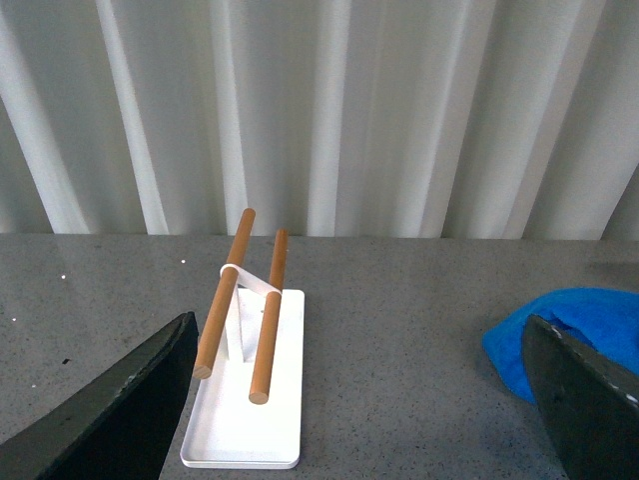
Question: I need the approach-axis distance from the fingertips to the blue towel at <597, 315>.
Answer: Approx. 20.6 cm

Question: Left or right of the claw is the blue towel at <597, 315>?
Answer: Right

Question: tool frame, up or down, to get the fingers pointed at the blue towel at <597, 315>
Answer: Down

